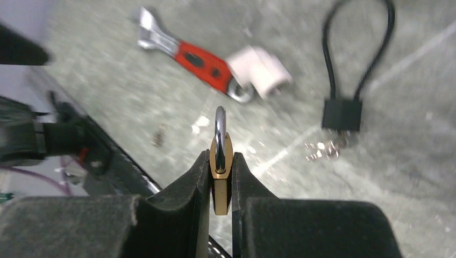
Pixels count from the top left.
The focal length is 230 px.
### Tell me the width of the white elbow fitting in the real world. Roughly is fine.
Approximately 47 mm

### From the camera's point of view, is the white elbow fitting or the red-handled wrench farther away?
The red-handled wrench

